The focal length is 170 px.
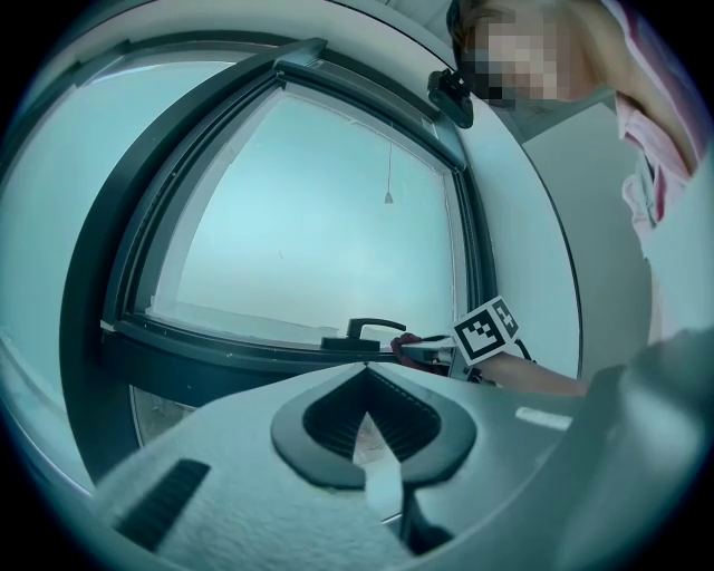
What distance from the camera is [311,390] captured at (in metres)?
0.072

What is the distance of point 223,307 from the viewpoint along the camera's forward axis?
24.5 centimetres

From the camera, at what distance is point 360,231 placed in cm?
39.7

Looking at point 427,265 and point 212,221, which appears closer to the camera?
point 212,221

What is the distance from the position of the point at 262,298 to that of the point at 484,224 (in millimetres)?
727

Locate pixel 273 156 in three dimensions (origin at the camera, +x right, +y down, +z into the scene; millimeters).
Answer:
(-207, -305, 324)

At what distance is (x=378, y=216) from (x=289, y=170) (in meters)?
0.253

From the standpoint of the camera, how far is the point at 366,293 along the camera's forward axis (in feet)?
1.232

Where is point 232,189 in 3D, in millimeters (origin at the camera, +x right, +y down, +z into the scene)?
(-265, -196, 275)

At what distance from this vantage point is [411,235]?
477mm

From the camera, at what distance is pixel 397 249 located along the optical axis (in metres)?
0.443

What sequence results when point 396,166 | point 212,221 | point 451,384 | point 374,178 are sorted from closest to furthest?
point 451,384, point 212,221, point 374,178, point 396,166

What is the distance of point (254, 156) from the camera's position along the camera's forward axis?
0.303m

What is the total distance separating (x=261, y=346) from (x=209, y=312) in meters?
0.122

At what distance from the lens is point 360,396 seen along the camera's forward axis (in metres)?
0.094

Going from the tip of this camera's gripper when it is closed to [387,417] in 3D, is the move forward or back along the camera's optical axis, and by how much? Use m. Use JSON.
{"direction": "back", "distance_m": 0.028}

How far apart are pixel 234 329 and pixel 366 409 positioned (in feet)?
0.874

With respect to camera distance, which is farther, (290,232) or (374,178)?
(374,178)

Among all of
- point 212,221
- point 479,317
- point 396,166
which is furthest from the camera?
point 396,166

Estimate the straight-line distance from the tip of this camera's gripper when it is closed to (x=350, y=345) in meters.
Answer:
0.196

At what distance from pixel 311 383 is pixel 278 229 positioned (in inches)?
12.33

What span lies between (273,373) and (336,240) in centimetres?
28.1

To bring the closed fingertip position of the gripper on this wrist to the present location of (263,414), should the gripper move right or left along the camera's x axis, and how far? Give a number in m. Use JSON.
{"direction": "left", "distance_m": 0.046}

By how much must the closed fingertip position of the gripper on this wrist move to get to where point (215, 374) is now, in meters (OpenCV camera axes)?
(-0.200, 0.069, 0.058)

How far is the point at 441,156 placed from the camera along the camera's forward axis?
1.797 feet

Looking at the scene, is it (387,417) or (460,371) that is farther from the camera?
(460,371)

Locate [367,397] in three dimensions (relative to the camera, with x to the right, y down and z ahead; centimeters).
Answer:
(0.5, 7.5, 9.7)
